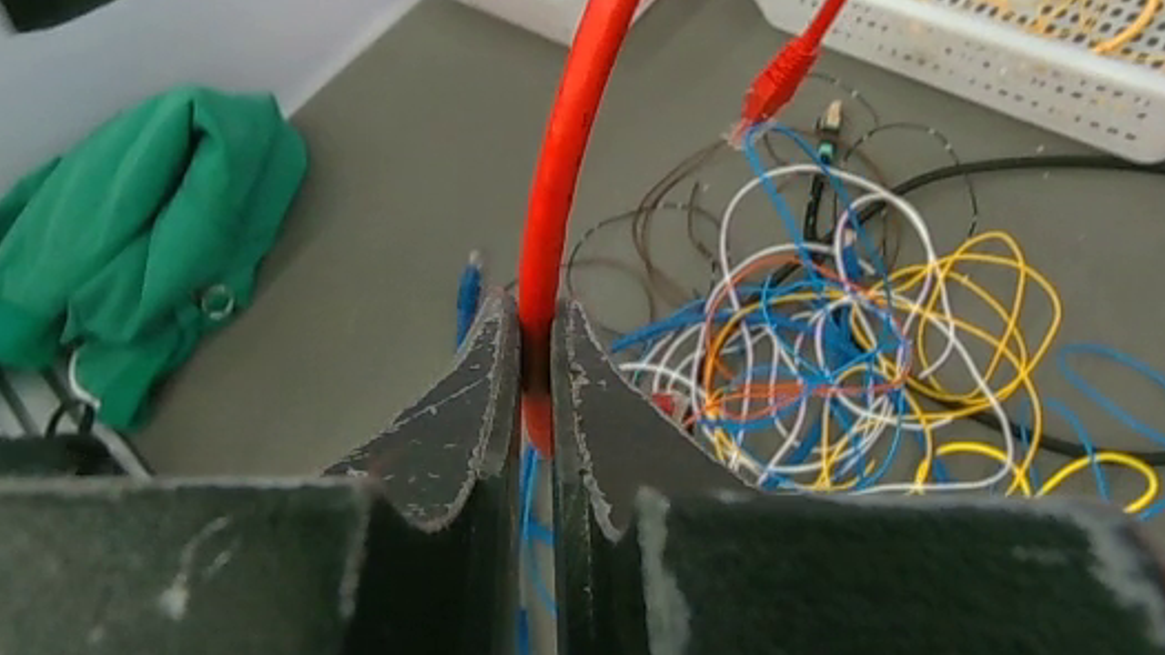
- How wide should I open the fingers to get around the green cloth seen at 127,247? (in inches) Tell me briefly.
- The green cloth seen at 127,247 is approximately 10.3 inches in width.
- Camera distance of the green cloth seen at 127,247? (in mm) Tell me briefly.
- The camera sees the green cloth seen at 127,247 at a depth of 576 millimeters.
